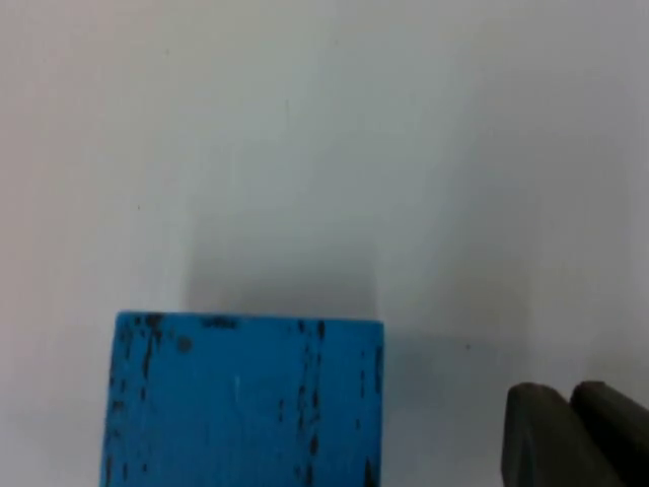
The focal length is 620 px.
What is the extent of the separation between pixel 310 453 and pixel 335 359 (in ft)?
0.057

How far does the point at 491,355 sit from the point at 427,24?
0.096 meters

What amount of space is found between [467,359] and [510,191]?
0.157 feet

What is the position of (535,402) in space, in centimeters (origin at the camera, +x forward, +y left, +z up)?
(10.7, -3.7, -2.4)

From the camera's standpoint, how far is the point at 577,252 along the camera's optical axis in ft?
0.549

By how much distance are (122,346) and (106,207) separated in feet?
0.236

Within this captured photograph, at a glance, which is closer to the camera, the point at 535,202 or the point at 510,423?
the point at 510,423

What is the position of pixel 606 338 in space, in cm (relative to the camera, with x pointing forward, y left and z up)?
(16.3, -7.4, -2.0)

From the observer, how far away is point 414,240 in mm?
171

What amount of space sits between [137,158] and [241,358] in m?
0.089

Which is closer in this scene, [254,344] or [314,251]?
[254,344]

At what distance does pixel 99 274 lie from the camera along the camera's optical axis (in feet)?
0.575

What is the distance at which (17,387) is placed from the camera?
17.2 cm

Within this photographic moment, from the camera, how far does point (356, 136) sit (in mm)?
176

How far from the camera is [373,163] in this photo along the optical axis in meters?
0.175

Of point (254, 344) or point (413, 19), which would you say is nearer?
point (254, 344)

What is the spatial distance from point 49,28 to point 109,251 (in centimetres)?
7.2

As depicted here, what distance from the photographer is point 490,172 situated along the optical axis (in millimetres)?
172

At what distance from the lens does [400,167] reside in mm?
174

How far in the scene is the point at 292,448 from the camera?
11.3 cm

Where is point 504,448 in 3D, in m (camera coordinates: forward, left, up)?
(0.122, -0.035, -0.037)
